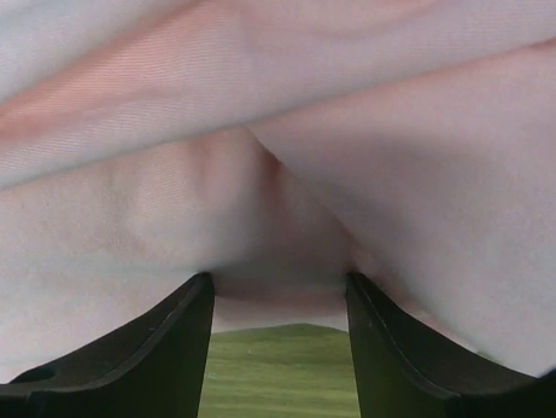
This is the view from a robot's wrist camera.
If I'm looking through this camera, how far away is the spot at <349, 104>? Looks like 4.8 inches.
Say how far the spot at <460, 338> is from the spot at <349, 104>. The distance is about 3.1 inches.
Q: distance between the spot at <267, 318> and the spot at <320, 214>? Roughly 1.7 inches.
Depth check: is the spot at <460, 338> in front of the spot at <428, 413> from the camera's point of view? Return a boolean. False
